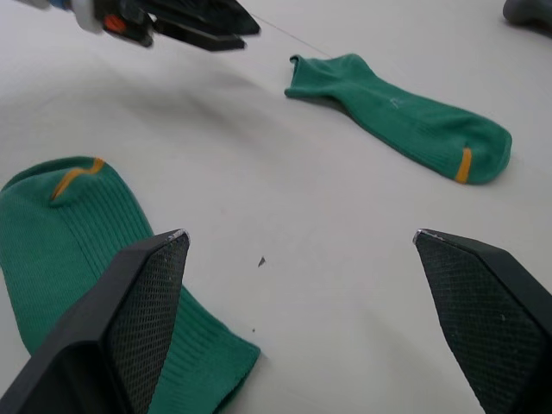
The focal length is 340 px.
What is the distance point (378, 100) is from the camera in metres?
0.320

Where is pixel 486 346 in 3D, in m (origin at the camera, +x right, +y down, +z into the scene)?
(0.044, 0.030, 0.070)

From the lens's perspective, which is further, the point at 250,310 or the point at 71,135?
the point at 71,135

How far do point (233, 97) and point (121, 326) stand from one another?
297 mm

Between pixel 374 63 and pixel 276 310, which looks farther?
pixel 374 63

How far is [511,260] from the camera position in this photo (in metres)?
0.072

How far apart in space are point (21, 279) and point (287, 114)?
23.6cm

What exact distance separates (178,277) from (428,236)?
7.2 centimetres

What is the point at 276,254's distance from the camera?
21.2 centimetres

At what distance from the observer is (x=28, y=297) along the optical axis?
18.0 centimetres

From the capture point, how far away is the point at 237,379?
0.518 ft

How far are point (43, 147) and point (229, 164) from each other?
15.6 cm

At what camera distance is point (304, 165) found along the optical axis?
271 mm

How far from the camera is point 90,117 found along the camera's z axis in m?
0.300

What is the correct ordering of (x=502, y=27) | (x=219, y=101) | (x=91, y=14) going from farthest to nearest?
1. (x=502, y=27)
2. (x=219, y=101)
3. (x=91, y=14)

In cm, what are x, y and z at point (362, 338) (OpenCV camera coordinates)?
(4.4, 6.9, 17.3)

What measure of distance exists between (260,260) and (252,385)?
7.1cm

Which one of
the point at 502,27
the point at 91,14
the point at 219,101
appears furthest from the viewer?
the point at 502,27

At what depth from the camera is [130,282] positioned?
66mm

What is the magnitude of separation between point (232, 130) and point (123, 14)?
0.389 ft

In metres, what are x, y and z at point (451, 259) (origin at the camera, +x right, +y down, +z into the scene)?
(0.044, 0.014, 0.084)

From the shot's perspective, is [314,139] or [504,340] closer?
[504,340]

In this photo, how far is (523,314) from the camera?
0.060 meters
